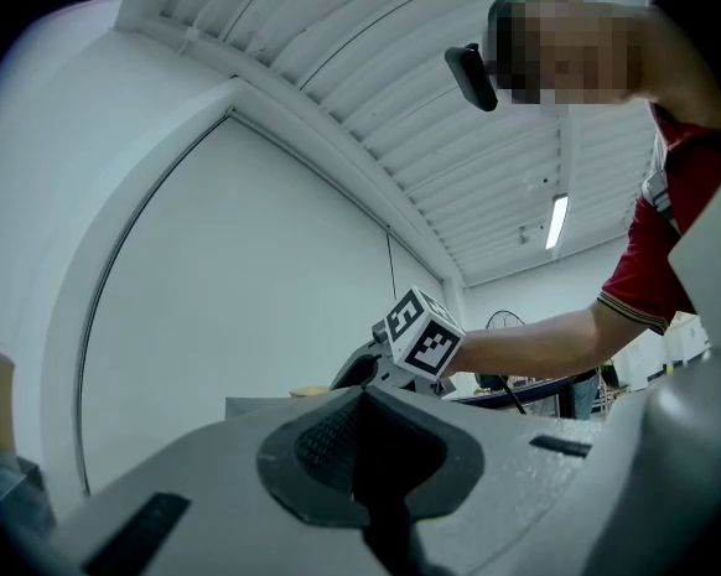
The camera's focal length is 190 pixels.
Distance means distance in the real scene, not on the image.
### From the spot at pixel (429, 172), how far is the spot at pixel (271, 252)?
My estimate is 1.86 metres.

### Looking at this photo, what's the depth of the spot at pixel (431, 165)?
1.75 metres, roughly.

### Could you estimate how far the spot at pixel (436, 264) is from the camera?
Somewhere near 2.88 metres.

